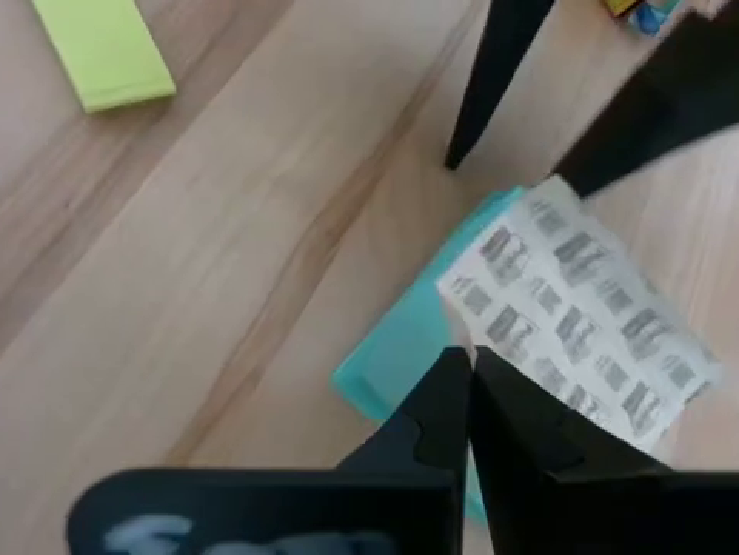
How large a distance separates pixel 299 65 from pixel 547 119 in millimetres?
88

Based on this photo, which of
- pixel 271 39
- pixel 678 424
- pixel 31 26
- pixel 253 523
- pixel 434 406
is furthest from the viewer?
pixel 678 424

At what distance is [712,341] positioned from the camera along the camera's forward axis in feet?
0.60

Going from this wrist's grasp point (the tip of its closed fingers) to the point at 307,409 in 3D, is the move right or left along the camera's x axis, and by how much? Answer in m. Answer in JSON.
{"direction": "left", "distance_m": 0.036}

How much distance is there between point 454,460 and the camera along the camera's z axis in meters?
0.06

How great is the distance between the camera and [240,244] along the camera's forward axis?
126 millimetres

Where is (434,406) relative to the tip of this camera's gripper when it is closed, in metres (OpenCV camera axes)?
(-0.011, 0.000, -0.032)

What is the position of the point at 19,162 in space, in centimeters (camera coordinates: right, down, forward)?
(-7.4, -2.4, 11.2)

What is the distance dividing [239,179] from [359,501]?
0.11 metres

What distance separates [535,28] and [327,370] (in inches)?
3.93

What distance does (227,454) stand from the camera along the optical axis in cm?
11.6

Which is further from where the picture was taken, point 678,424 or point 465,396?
point 678,424

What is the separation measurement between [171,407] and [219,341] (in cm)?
1.7

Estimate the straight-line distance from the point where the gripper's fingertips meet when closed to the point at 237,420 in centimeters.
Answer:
5.4

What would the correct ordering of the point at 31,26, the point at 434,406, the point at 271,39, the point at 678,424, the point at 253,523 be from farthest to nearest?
the point at 678,424
the point at 271,39
the point at 31,26
the point at 434,406
the point at 253,523

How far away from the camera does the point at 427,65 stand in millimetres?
157

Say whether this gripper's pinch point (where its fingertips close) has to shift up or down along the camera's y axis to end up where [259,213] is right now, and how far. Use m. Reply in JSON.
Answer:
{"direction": "up", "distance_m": 0.035}

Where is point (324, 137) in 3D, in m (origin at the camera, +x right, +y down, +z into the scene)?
(-0.012, -0.038, 0.139)

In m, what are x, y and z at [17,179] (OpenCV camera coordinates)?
(-0.074, -0.021, 0.112)

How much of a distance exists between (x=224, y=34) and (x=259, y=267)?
6.2 cm

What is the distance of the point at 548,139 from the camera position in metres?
0.17

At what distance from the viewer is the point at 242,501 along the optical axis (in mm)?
37

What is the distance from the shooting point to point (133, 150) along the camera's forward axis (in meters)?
0.12

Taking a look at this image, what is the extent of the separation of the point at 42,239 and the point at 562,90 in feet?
0.55

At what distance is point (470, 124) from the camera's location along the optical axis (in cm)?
13.7

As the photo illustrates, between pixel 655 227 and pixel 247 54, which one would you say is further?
pixel 655 227

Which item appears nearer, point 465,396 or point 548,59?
point 465,396
